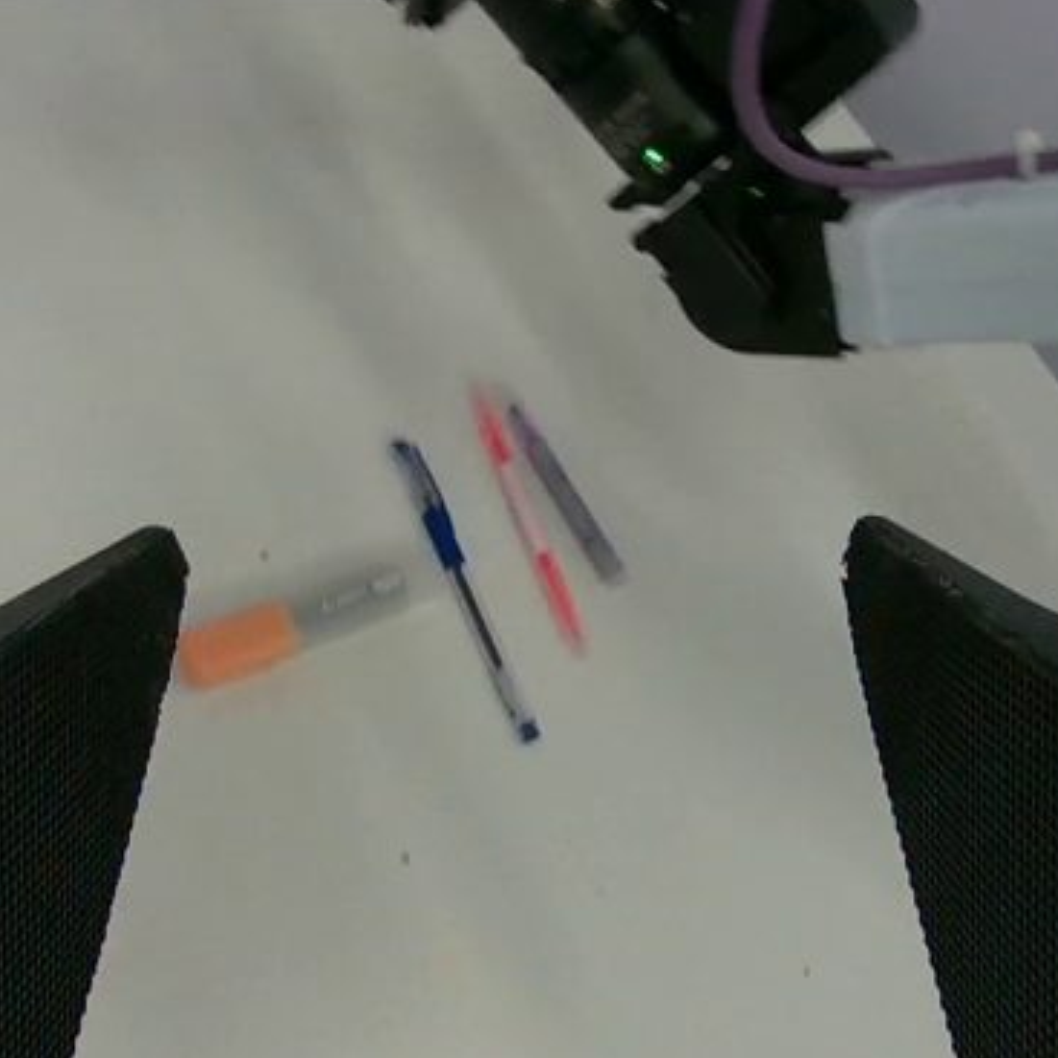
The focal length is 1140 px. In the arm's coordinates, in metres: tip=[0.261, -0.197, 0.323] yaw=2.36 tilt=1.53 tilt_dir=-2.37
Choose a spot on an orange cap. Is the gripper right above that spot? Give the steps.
Orange cap: pixel (243, 644)
Spot straight below the gripper: (180, 977)
Error right in the image: about 0.002 m
Error up in the image: about 0.116 m
Image right, in the arm's axes = (cos(yaw), sin(yaw)) = (cos(2.36), sin(2.36)) = (-0.710, 0.704)
Image up, in the arm's axes = (-sin(yaw), cos(yaw)) = (-0.704, -0.710)
Move = error right * image right + error up * image up = 0.002 * (-0.710, 0.704) + 0.116 * (-0.704, -0.710) = (-0.083, -0.081) m
Target = tip + move = (0.261, -0.197) + (-0.083, -0.081) = (0.178, -0.278) m
Distance to move = sqrt((-0.083)^2 + (-0.081)^2) = 0.116 m
Lined up (within 0.02 m)? 0.116 >= 0.02, so no
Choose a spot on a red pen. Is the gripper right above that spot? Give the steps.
Red pen: pixel (491, 428)
Spot straight below the gripper: (180, 977)
Error right in the image: about 0.108 m
Error up in the image: about 0.253 m
Image right, in the arm's axes = (cos(yaw), sin(yaw)) = (cos(2.36), sin(2.36)) = (-0.710, 0.704)
Image up, in the arm's axes = (-sin(yaw), cos(yaw)) = (-0.704, -0.710)
Move = error right * image right + error up * image up = 0.108 * (-0.710, 0.704) + 0.253 * (-0.704, -0.710) = (-0.255, -0.104) m
Target = tip + move = (0.261, -0.197) + (-0.255, -0.104) = (0.006, -0.301) m
Distance to move = sqrt((-0.255)^2 + (-0.104)^2) = 0.275 m
Lined up (within 0.02 m)? 0.275 >= 0.02, so no
